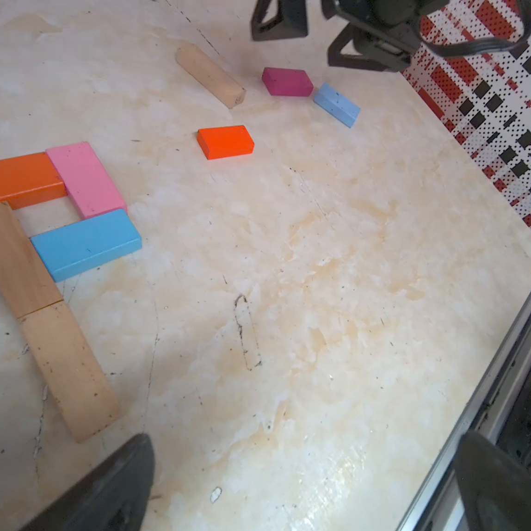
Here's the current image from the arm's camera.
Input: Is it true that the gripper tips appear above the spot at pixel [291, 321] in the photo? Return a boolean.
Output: False.
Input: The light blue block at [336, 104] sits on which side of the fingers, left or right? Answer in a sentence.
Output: Relative to the end effector, the light blue block at [336, 104] falls on the right.
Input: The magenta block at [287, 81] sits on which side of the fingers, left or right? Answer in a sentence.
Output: Relative to the end effector, the magenta block at [287, 81] falls on the left.
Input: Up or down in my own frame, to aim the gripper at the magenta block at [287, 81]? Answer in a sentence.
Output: To aim directly at the magenta block at [287, 81], the end effector must shift, in its own frame, up.
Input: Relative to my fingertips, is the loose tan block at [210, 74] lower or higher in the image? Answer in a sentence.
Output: In the image, the loose tan block at [210, 74] appears higher than the fingertips.
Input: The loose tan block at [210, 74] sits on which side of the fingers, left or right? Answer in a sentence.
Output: Relative to the end effector, the loose tan block at [210, 74] falls on the left.
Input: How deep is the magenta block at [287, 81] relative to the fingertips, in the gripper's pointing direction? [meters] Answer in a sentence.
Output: The forward offset of the magenta block at [287, 81] from the gripper's fingertips along the approach axis is 0.382 m.
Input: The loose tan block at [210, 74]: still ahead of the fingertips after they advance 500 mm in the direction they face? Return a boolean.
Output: False
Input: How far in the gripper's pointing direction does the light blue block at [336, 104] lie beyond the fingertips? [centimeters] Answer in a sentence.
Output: In the gripper's forward direction, the gap from the tips to the light blue block at [336, 104] measures 39.5 cm.
